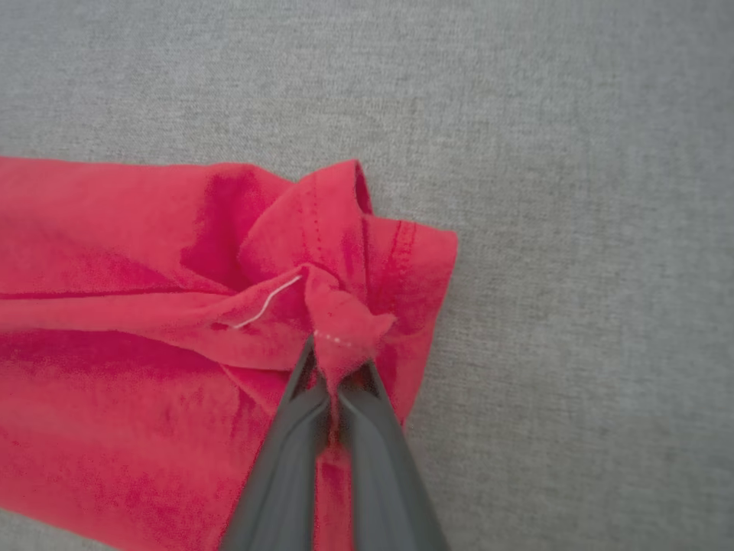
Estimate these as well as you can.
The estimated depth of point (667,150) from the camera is 13.4 cm.
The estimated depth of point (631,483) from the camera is 11.0 cm.
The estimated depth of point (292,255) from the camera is 11.0 cm.
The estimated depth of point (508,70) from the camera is 14.6 cm.
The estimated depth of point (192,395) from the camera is 11.6 cm.
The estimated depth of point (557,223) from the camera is 12.9 cm.
